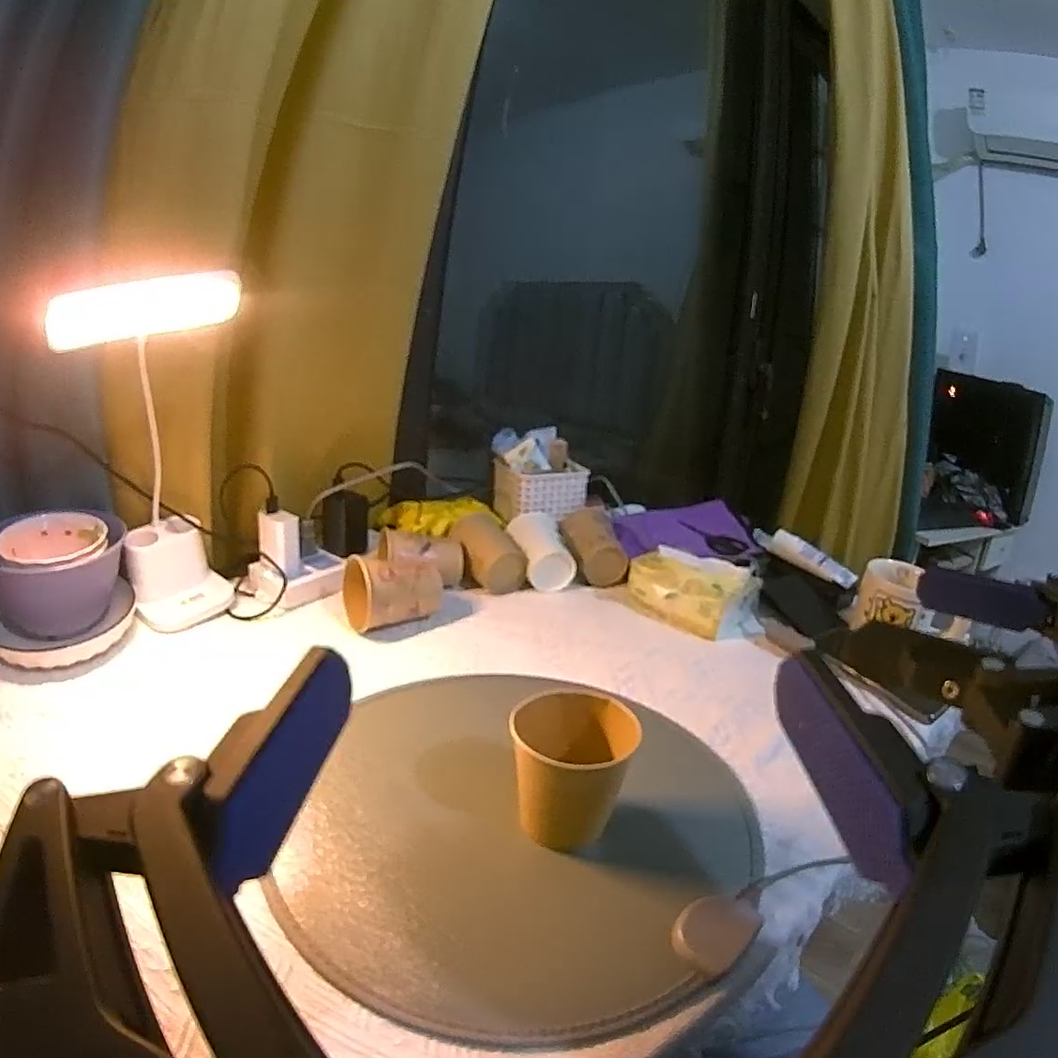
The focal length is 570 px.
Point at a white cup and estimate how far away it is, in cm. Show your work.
Location: (550, 562)
Opposite edges: (526, 512), (560, 589)
Apparent span = sqrt((560 - 526)^2 + (589 - 512)^2) = 84 px
Physical span ≈ 10.0 cm
Distance from the camera = focal length * physical span / apparent span = 570 * 10.0 / 84 = 67.9 cm
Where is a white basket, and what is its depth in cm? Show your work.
Location: (560, 492)
Opposite edges: (494, 490), (585, 491)
Apparent span = sqrt((585 - 494)^2 + (491 - 490)^2) = 91 px
Physical span ≈ 11.5 cm
Distance from the camera = focal length * physical span / apparent span = 570 * 11.5 / 91 = 72.0 cm
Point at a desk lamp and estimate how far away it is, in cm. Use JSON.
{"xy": [176, 591], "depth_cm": 45.8}
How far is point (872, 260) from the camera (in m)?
1.055
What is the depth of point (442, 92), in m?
0.476
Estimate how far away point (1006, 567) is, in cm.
158.6
